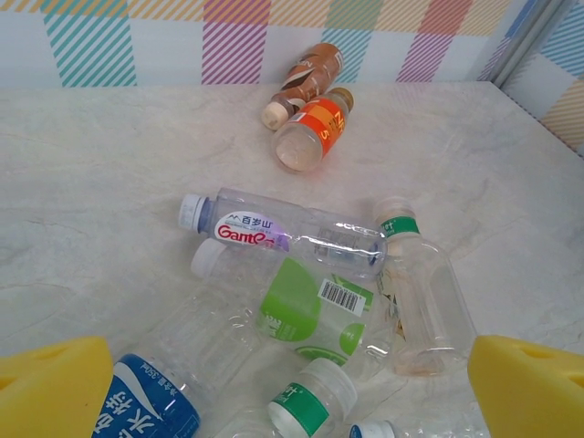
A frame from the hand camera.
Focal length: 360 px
straight-line distance the spot at pixel (x=371, y=189) to the spot at pixel (x=318, y=127) (mm) = 103
straight-line distance the bottles at (x=301, y=311) to the spot at pixel (x=91, y=183) (mm) = 246
straight-line distance the spot at pixel (x=192, y=102) to the spot at pixel (x=163, y=334) (mm) = 335
straight-line distance the spot at pixel (x=370, y=331) to the spot at pixel (x=177, y=288) (mm) = 159
nearest to cam (the spot at pixel (x=91, y=183)|the bottles at (x=301, y=311)) = bottles at (x=301, y=311)
